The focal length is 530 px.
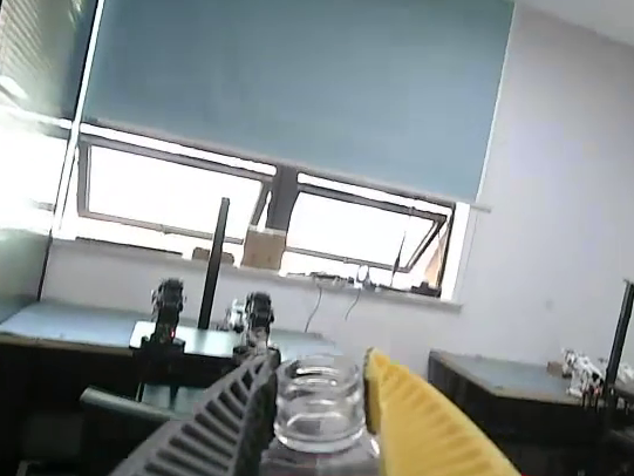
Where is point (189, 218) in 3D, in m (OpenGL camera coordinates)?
(-0.530, 0.080, -2.218)

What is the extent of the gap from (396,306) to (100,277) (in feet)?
4.275

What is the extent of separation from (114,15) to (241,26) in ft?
1.544

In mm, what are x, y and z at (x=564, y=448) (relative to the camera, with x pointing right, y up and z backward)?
(1037, -882, -2220)

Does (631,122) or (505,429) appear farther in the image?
(631,122)

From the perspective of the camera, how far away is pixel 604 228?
2.750 m

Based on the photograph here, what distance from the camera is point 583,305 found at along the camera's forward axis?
9.014 feet

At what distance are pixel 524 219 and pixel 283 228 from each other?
1.212 m

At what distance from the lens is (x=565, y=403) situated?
2180 millimetres

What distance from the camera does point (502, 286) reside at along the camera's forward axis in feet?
8.629

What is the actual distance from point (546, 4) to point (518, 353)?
66.49 inches

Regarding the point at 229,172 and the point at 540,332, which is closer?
the point at 229,172

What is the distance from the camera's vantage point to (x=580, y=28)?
262.6 cm

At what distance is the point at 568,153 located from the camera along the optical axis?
2.667m

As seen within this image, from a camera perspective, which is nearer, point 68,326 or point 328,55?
point 68,326

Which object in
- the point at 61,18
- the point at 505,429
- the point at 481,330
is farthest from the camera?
the point at 481,330

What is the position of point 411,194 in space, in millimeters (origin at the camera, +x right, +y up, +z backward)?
(434, 201, -2431)

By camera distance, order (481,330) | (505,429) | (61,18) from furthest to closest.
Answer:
1. (481,330)
2. (505,429)
3. (61,18)

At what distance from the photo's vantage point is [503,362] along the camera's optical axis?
2.622 meters

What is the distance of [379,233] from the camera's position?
8.079 ft

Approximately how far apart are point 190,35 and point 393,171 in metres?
1.005

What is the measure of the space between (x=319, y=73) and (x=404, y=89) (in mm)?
395

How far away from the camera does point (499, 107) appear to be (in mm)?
2546
